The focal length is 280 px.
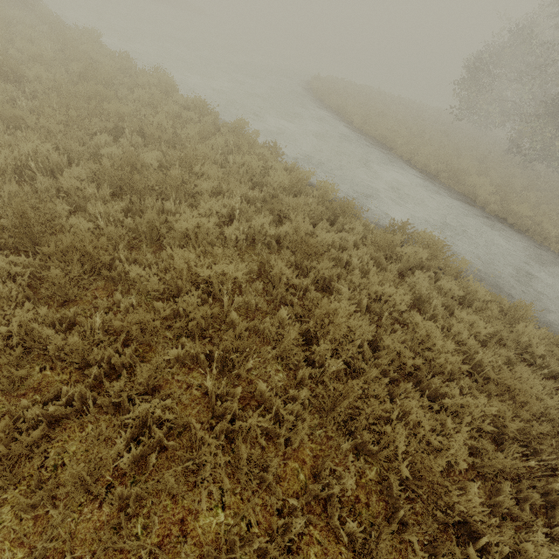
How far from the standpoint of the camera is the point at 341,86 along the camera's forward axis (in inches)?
893

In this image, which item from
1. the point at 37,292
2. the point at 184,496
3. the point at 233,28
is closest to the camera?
the point at 184,496

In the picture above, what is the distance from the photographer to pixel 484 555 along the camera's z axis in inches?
104

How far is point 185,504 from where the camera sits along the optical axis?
7.93ft

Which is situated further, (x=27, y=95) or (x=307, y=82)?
(x=307, y=82)

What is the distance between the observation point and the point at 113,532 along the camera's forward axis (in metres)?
2.19

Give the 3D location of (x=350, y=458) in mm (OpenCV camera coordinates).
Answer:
(699, 1764, 2746)

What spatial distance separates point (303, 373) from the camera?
11.1 ft

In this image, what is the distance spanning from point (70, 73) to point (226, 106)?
536cm

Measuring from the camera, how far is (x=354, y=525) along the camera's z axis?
243cm

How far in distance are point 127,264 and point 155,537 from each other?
294cm

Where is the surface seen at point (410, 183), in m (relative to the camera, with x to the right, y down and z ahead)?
(5.22, -3.80, 11.10)

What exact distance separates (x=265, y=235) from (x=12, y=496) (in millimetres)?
4365

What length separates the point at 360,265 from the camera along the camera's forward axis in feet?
17.5

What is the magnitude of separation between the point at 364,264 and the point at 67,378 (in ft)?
15.3

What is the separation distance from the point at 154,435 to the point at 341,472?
6.10 feet

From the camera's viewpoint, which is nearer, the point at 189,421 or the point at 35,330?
the point at 189,421

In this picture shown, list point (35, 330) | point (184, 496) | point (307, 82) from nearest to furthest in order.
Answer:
point (184, 496) < point (35, 330) < point (307, 82)

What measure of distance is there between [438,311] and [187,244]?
176 inches

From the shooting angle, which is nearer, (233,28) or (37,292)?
(37,292)

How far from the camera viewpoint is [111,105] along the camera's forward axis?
6.62m

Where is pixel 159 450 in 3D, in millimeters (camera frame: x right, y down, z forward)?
(-1133, 1611, 2637)

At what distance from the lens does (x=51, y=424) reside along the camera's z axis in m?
2.55
